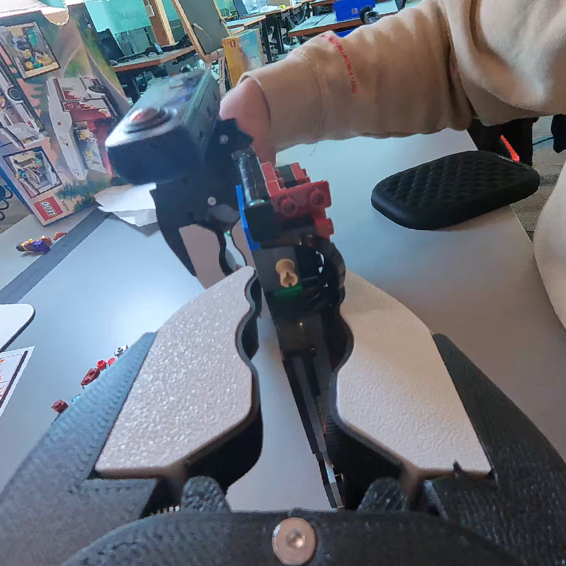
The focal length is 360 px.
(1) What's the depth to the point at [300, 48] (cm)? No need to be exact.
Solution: 31 centimeters.
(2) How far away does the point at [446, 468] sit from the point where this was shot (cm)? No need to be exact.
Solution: 6 centimeters.
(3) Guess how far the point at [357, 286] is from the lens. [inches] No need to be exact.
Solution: 4 inches.
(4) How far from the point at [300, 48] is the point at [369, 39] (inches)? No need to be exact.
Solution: 2 inches.
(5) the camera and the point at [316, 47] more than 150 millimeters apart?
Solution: Yes.
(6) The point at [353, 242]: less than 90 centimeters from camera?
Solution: Yes.
